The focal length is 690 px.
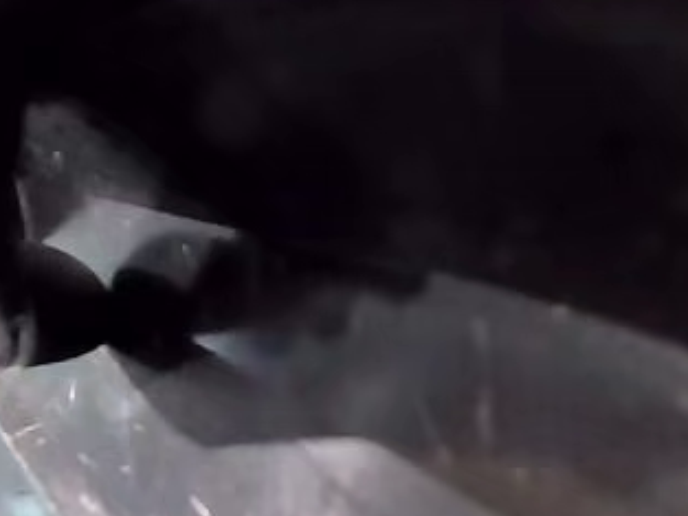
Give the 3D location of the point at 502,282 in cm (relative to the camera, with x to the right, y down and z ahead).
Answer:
(2.0, 0.3, 9.3)

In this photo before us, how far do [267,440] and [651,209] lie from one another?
0.199 ft

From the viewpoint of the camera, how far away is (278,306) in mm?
107

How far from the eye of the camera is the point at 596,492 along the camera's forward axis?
0.079m

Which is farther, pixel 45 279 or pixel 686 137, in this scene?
pixel 45 279

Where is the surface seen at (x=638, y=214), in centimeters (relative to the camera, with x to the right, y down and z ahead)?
(3.2, -0.4, 8.1)

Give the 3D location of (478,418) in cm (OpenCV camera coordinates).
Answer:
(1.7, 2.1, 9.0)

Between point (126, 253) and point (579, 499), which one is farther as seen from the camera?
point (126, 253)

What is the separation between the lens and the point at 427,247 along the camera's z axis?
0.097m

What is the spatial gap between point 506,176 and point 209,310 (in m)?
0.052

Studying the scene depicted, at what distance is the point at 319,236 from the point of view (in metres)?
0.104

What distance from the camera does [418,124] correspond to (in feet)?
0.294

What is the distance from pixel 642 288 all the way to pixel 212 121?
0.187 ft

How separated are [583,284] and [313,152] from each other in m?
0.038

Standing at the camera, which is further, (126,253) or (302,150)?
(126,253)

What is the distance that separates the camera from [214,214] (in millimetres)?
113

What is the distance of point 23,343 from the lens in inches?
3.84

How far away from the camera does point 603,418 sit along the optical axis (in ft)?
0.267

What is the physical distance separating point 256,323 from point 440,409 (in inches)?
1.28

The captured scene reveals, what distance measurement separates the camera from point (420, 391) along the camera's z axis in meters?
0.095
